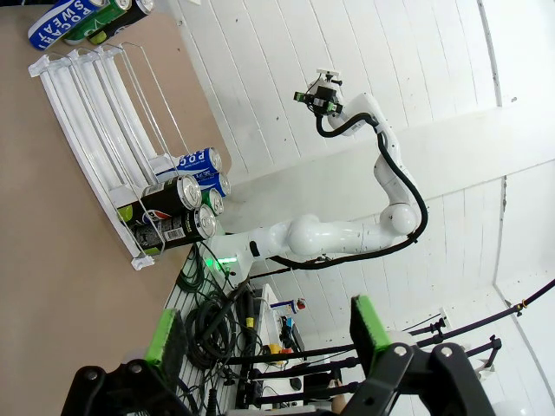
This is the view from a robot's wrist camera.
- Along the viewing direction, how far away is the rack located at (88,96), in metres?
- about 0.44 metres
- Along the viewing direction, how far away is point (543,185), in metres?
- about 1.94 metres
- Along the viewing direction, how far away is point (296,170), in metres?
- about 2.06 metres
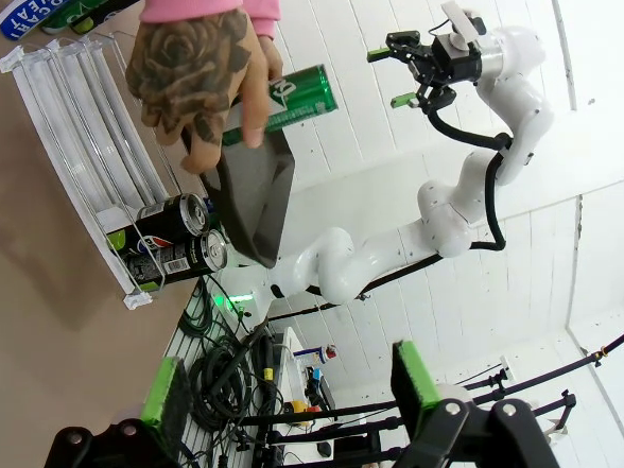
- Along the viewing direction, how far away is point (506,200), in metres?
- about 1.99 metres
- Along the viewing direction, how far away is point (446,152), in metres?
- about 1.95 metres
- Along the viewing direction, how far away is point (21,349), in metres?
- about 0.29 metres
